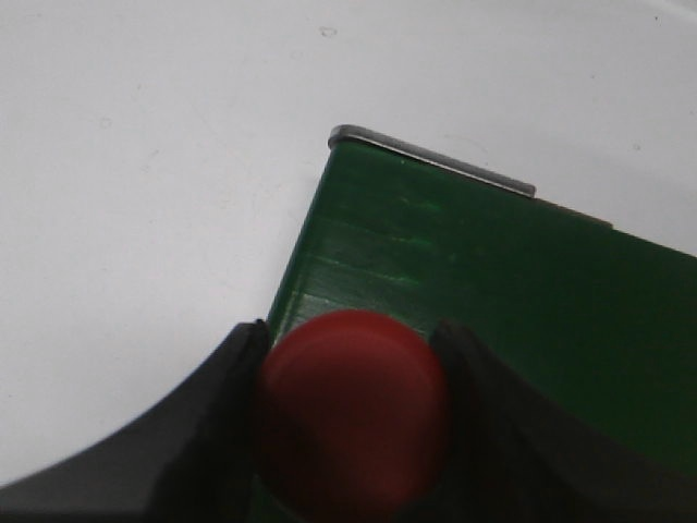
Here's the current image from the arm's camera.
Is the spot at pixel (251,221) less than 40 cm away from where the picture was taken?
yes

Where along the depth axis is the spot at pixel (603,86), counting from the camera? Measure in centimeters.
30.8 cm

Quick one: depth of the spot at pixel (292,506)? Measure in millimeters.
100 mm

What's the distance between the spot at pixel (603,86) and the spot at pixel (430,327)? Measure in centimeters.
20.4 cm

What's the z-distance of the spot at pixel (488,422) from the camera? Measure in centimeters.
8.9 cm

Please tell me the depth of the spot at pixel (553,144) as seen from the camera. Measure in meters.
0.294 m

